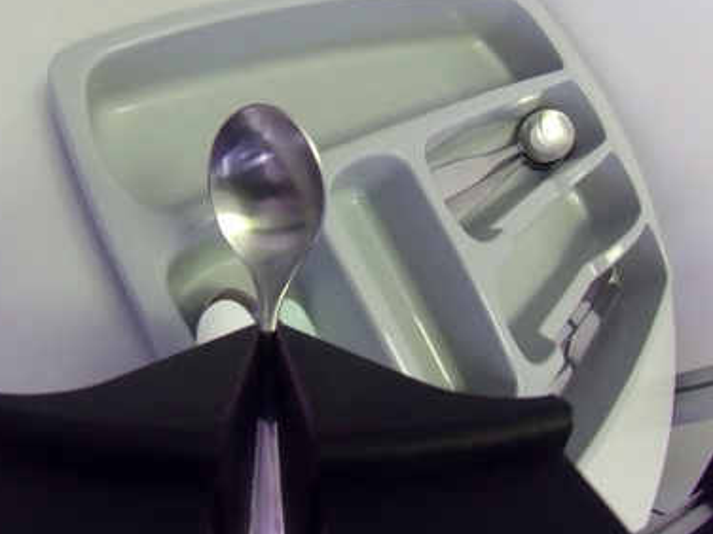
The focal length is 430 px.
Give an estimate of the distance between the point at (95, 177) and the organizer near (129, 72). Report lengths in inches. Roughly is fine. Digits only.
2
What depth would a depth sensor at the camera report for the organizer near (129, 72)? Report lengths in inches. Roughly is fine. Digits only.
6
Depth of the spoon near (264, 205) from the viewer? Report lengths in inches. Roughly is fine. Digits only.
3
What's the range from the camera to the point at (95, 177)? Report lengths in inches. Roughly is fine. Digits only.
5
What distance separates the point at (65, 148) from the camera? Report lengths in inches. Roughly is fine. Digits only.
6
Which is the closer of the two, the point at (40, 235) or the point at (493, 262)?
point at (40, 235)
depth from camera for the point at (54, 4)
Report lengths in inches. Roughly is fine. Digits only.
6
